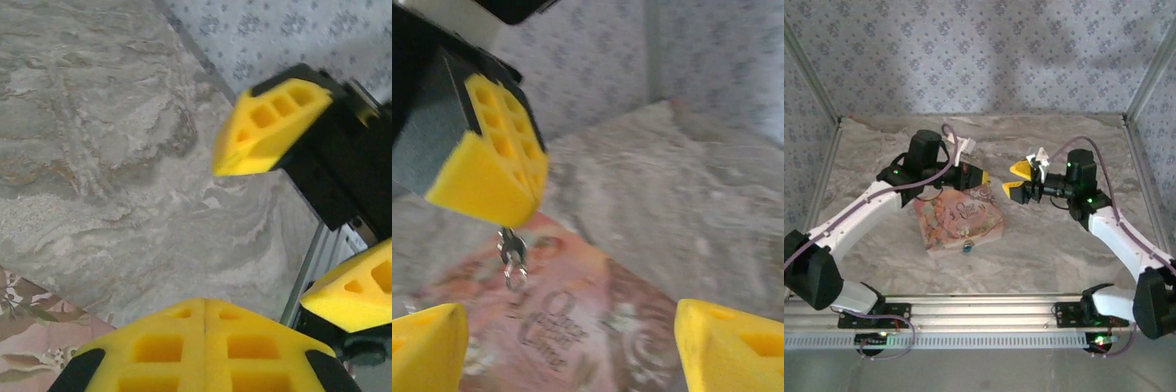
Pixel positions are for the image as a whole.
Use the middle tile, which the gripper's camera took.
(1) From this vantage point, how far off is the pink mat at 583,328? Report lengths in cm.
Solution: about 27.0 cm
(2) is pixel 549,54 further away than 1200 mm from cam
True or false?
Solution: false
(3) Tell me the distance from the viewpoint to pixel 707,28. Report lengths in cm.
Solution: about 64.6 cm
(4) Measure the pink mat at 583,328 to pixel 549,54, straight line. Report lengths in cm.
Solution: about 62.7 cm
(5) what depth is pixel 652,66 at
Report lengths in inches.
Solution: about 32.6 in
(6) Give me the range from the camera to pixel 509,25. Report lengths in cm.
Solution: about 15.1 cm
